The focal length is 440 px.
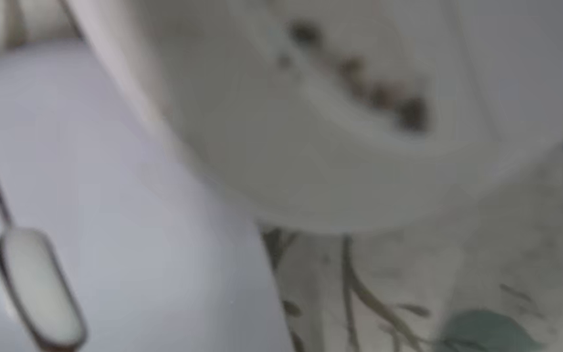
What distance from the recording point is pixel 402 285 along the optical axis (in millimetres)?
93

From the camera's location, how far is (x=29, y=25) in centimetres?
5.9

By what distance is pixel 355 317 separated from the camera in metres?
0.09

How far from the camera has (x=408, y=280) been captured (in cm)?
9.3

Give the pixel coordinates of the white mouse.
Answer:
(52, 312)

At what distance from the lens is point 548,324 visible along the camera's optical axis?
4.36 inches

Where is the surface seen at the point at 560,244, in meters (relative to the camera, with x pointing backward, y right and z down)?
(-0.103, 0.057, 0.015)

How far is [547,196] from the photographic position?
97 mm

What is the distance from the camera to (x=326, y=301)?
0.09 metres

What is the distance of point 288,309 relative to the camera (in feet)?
0.28
